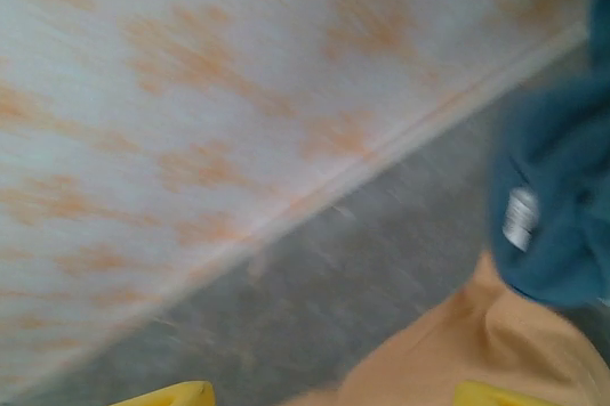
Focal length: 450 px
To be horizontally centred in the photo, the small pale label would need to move left.
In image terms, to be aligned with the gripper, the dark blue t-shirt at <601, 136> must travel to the left.
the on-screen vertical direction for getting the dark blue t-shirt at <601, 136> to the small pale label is down
